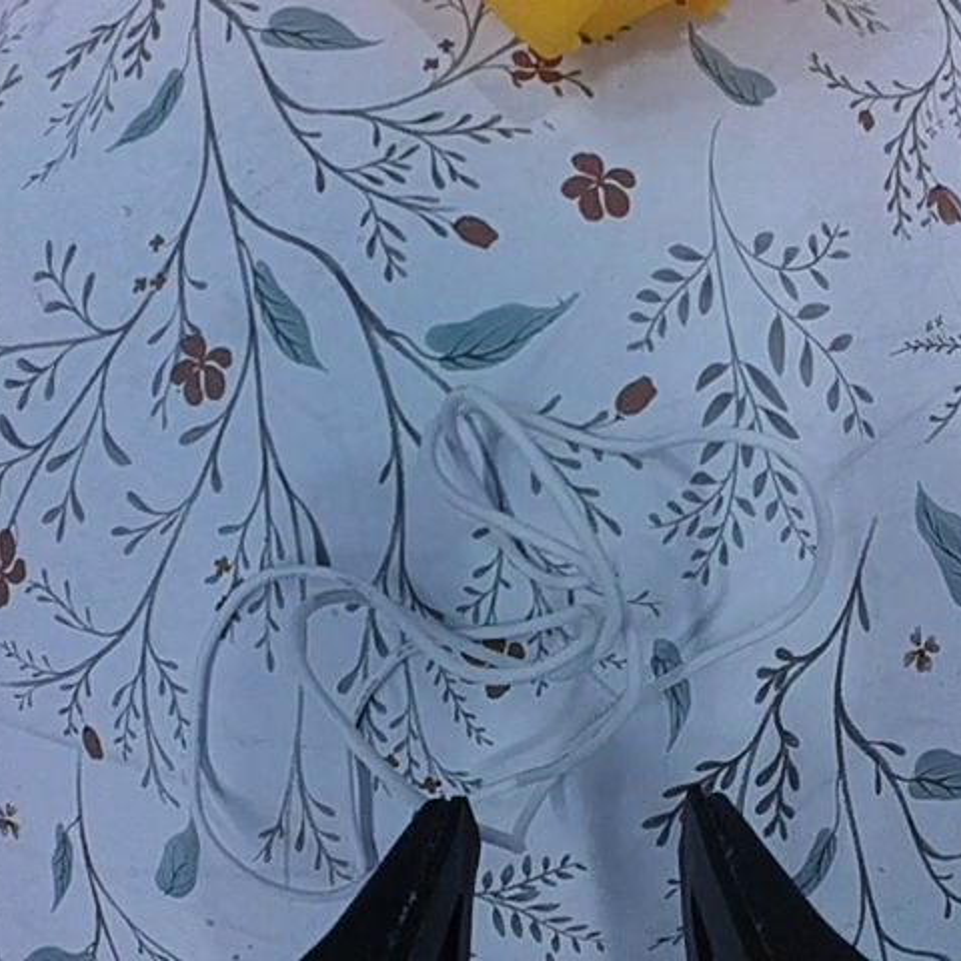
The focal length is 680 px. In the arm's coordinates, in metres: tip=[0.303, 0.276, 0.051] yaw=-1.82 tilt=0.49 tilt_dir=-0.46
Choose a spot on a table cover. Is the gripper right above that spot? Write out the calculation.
Table cover: at (875, 235)
Spot straight below the gripper: (549, 731)
Offset right in the picture ~ 0.083 m
Offset up in the picture ~ 0.112 m
Picture right, in the arm's axes = (cos(yaw), sin(yaw)) = (cos(-1.82), sin(-1.82)) = (-0.247, -0.969)
Picture up, in the arm's axes = (-sin(yaw), cos(yaw)) = (0.969, -0.247)
Move = offset right * picture right + offset up * picture up = 0.083 * (-0.247, -0.969) + 0.112 * (0.969, -0.247) = (0.088, -0.108) m
New position = tip + move = (0.303, 0.276) + (0.088, -0.108) = (0.391, 0.168) m
Length of the move = sqrt(0.088**2 + (-0.108)**2) = 0.139 m
Lined up (within 0.02 m)? 0.139 >= 0.02, so no
